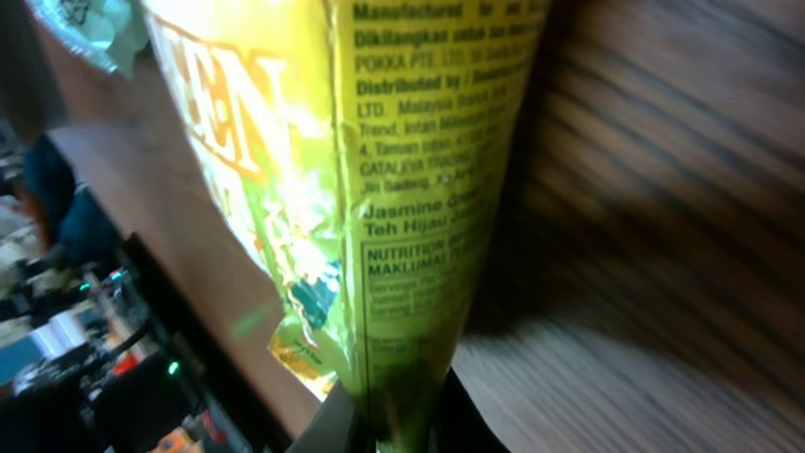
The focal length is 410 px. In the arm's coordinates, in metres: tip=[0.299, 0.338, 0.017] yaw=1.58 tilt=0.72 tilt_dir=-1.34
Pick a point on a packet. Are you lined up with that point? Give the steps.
Packet: pixel (347, 98)
Going straight down, the gripper lands at: (462, 310)
Offset right in the picture ≈ 0.004 m
Offset up in the picture ≈ 0.067 m
Picture right, in the arm's axes = (cos(yaw), sin(yaw)) = (cos(1.58), sin(1.58)) = (-0.009, 1.000)
Picture up, in the arm's axes = (-sin(yaw), cos(yaw)) = (-1.000, -0.009)
Move = offset right × picture right + offset up × picture up = 0.004 × (-0.009, 1.000) + 0.067 × (-1.000, -0.009) = (-0.067, 0.003) m
Target = tip + move = (0.299, 0.338) + (-0.067, 0.003) = (0.232, 0.341) m
Distance to move = √((-0.067)² + 0.003²) = 0.067 m
Lined up (within 0.02 m)? 0.067 ≥ 0.02, so no
